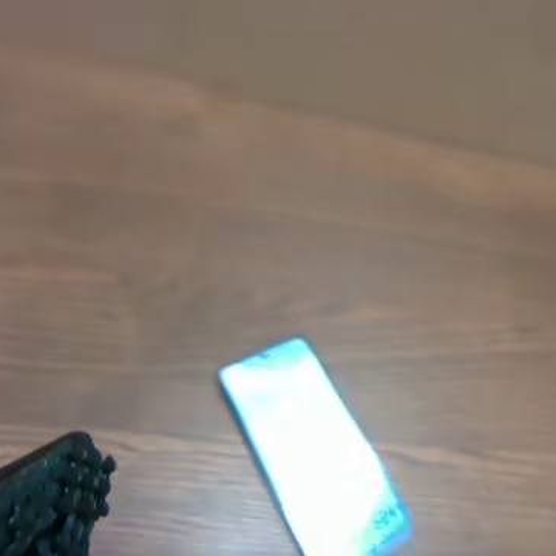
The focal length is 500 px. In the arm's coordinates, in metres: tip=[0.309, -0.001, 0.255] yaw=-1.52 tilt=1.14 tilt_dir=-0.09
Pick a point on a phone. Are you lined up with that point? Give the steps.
Phone: at (311, 448)
Going straight down, the gripper lands: below the picture
Error right in the picture ≈ 0.058 m
Error up in the picture ≈ 0.094 m
Picture right, in the arm's axes = (cos(yaw), sin(yaw)) = (cos(-1.52), sin(-1.52)) = (0.051, -0.999)
Picture up, in the arm's axes = (-sin(yaw), cos(yaw)) = (0.999, 0.051)
Move = error right × picture right + error up × picture up = 0.058 × (0.051, -0.999) + 0.094 × (0.999, 0.051) = (0.097, -0.053) m
Target = tip + move = (0.309, -0.001) + (0.097, -0.053) = (0.406, -0.054) m
Distance to move = √(0.097² + (-0.053)²) = 0.111 m
Lined up (within 0.02 m)? 0.111 ≥ 0.02, so no
